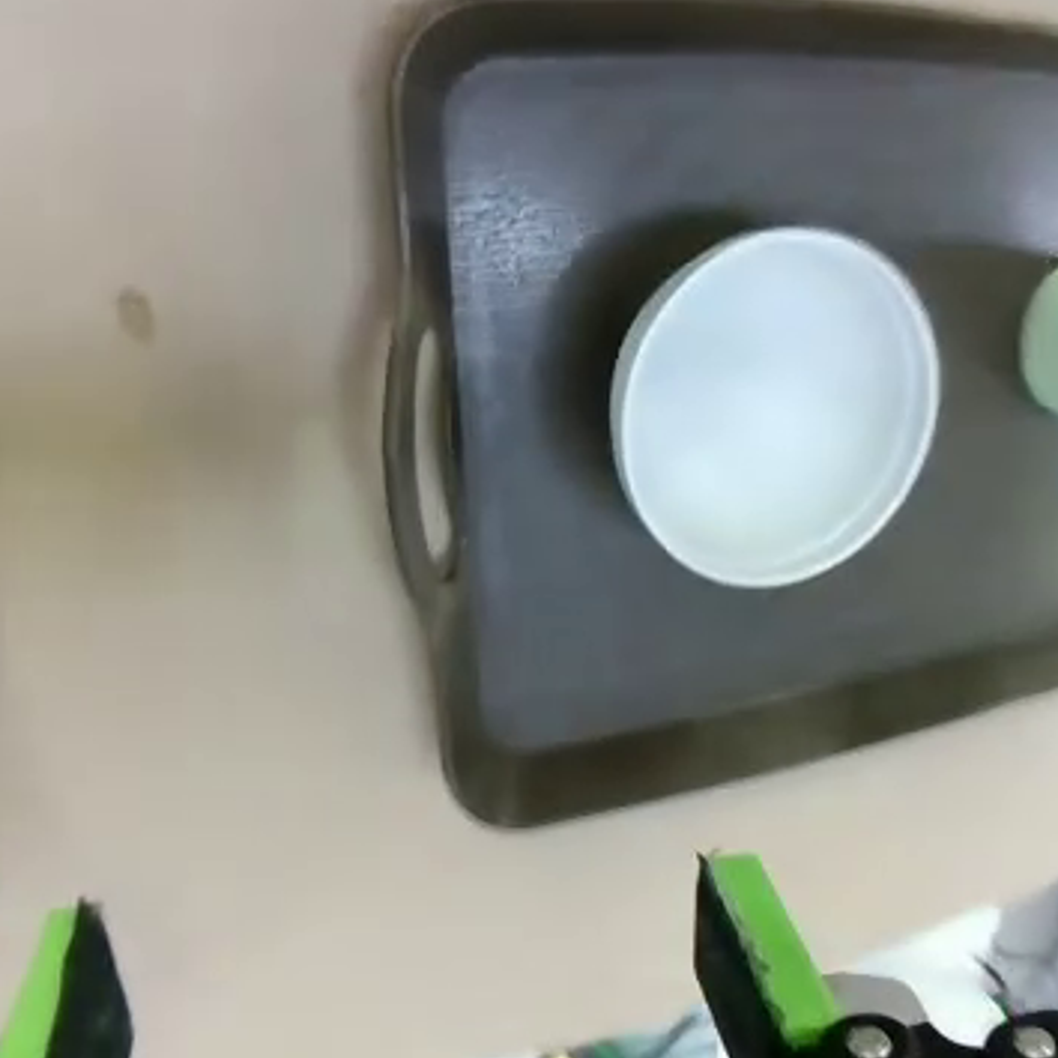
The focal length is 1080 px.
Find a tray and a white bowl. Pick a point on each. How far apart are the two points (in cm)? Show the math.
Tray: pixel (578, 135), depth ~ 33.8 cm
White bowl: pixel (778, 369), depth ~ 37.0 cm
Gap in the image plane ~ 10.2 cm
Depth gap = 37.0 - 33.8 = 3.2 cm
Straight-line distance = sqrt(gap in the image plane**2 + depth gap**2) = sqrt(10.2**2 + 3.2**2) = 10.7 cm
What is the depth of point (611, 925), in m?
0.460
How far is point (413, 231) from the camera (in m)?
0.313
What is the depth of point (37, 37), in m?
0.285
